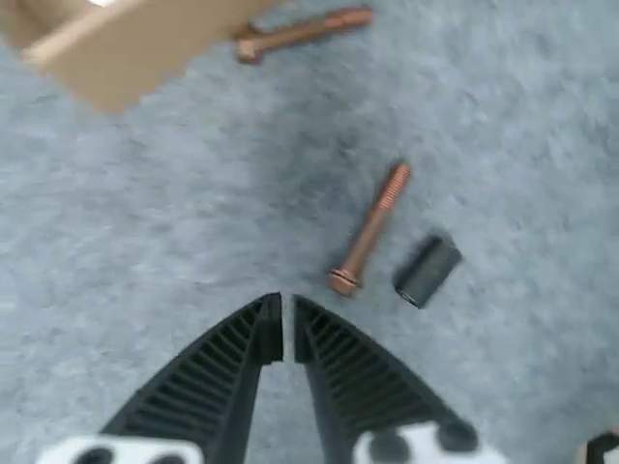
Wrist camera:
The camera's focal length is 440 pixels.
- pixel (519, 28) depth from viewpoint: 24.1cm
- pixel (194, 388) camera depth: 9.0cm
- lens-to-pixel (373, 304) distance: 22.7cm
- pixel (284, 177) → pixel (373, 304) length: 8.2cm
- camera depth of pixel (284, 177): 23.0cm
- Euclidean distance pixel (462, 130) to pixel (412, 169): 3.5cm
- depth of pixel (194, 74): 23.2cm
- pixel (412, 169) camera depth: 23.3cm
